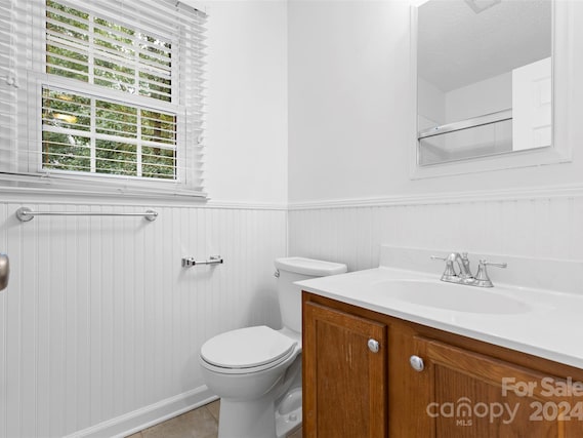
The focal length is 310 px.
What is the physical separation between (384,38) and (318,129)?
587 millimetres

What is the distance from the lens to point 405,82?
149cm

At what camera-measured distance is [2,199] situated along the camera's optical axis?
115 cm

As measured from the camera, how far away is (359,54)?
1.68 meters

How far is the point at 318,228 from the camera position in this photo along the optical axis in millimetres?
1917

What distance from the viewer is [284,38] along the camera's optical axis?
85.3 inches

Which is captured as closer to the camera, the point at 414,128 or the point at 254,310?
the point at 414,128

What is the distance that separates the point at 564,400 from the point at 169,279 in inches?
60.5

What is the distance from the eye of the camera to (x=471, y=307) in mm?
1111

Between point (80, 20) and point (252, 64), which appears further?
point (252, 64)

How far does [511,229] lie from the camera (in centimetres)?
115

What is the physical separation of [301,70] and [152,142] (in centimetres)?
109

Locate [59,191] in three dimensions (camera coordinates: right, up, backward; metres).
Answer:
(-0.98, 0.12, -1.26)

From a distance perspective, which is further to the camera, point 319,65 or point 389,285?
point 319,65

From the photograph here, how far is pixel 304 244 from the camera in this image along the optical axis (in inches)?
78.8

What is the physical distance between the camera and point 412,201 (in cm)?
144

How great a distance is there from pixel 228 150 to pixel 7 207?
1079 millimetres

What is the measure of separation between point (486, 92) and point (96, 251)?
1790 millimetres

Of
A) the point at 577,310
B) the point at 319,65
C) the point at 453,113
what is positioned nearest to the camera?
the point at 577,310

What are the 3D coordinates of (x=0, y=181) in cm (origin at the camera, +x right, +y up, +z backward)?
(-114, 15, -116)

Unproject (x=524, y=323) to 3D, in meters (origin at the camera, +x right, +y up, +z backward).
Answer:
(0.55, -0.25, -0.75)

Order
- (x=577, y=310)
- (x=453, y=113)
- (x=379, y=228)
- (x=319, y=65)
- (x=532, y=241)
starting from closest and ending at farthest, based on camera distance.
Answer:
1. (x=577, y=310)
2. (x=532, y=241)
3. (x=453, y=113)
4. (x=379, y=228)
5. (x=319, y=65)

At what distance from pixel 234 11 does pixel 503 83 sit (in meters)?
1.55
